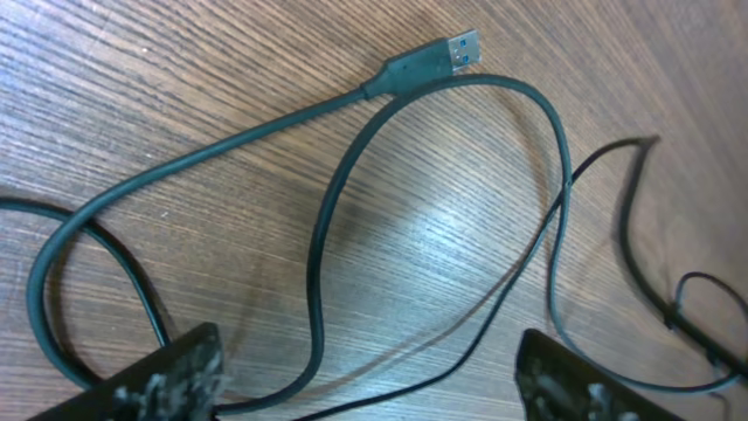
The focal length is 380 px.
Prompt: how should u move the fingers to reach the USB plug at [429, 63] (side, height, depth)
[cm] Digits only. Use signs: + is left and down and forward.
Response: (-2.2, -5.9, +8.8)

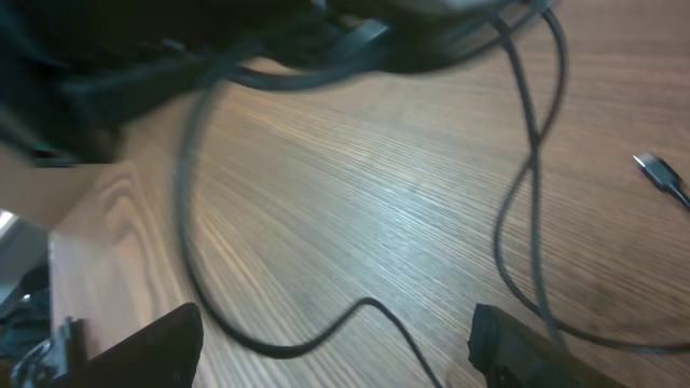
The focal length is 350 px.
Prompt: how should u move the fingers to reach the small plug at [654, 167] (side, height, depth)
[cm] Digits only. Count left and down and forward as positive.
Response: (-17.3, -0.4, +11.0)

